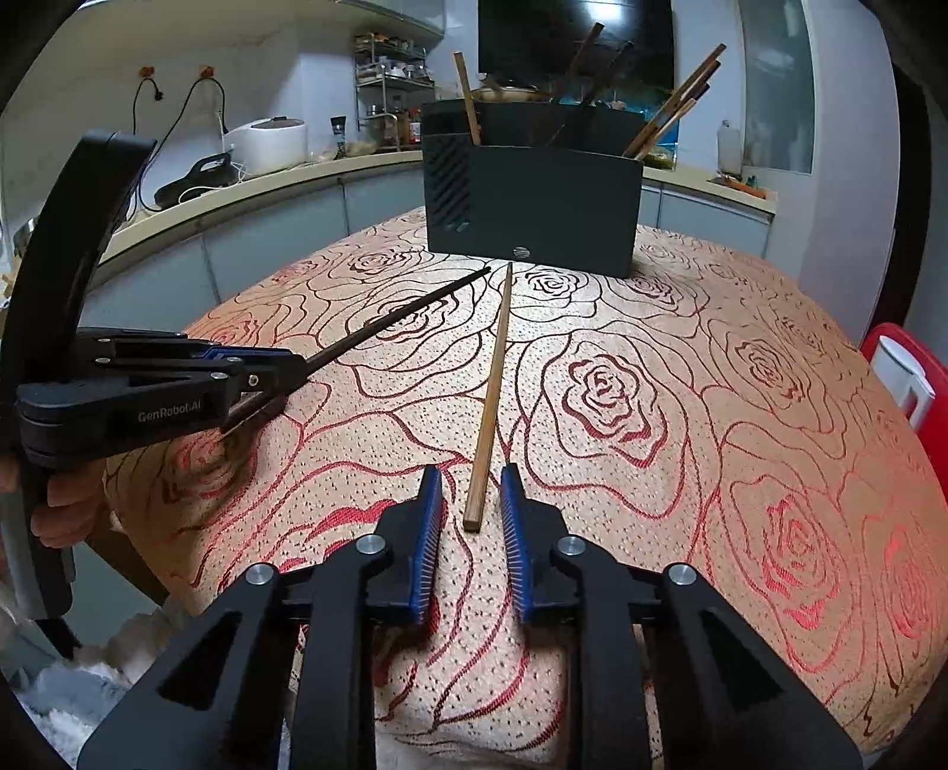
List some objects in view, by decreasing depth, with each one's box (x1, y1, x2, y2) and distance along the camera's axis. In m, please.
clear plastic bottle: [718, 120, 743, 177], 0.943 m
white rice cooker: [225, 117, 309, 177], 0.820 m
wooden chopstick: [463, 264, 513, 532], 0.117 m

